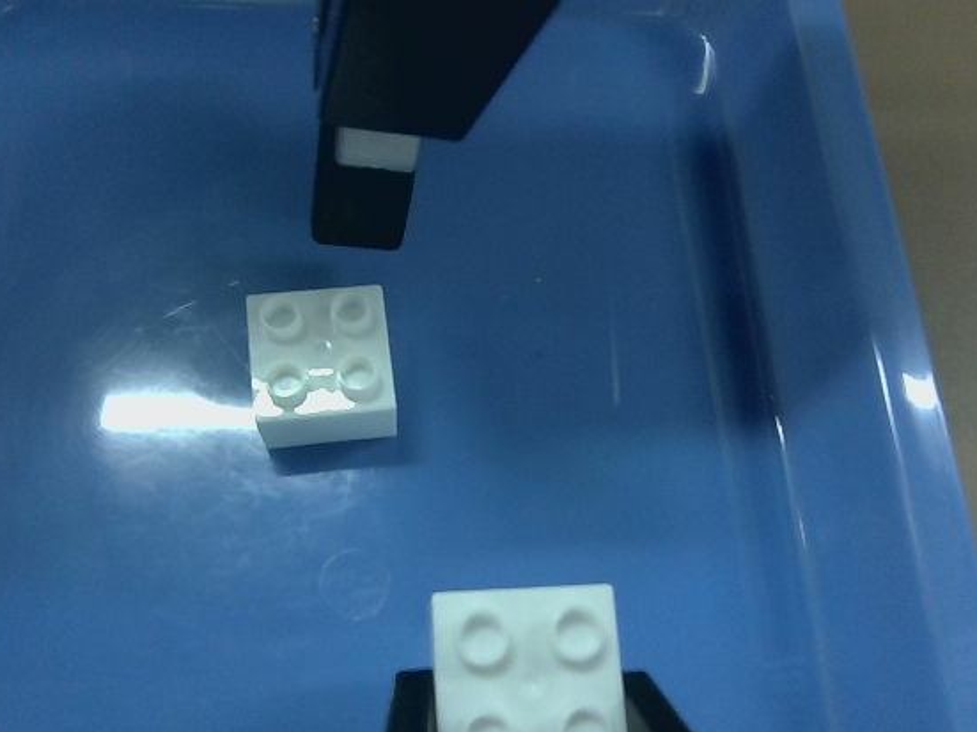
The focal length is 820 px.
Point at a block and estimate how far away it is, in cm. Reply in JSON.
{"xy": [525, 656], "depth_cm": 13.8}
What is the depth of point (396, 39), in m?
0.12
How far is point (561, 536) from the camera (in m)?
0.20
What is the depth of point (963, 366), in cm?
22.5
